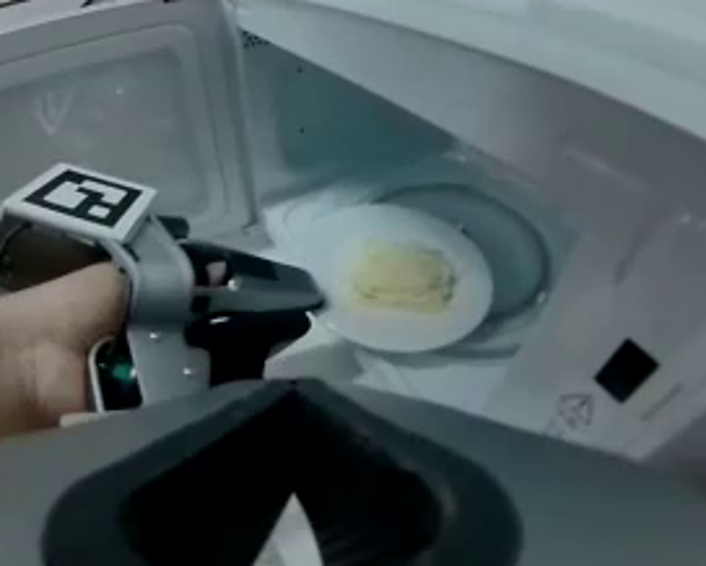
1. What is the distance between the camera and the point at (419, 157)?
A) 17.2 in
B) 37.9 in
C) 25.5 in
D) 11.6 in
A
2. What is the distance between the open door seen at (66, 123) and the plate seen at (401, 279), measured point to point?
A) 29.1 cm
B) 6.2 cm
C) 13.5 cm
A
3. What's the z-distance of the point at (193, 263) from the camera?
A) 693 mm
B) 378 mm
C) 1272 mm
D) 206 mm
D
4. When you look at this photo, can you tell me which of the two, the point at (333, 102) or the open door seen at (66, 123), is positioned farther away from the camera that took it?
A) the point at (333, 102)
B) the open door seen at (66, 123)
A
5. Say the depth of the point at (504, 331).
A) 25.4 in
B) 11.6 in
B
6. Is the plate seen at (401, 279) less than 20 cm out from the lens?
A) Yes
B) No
B
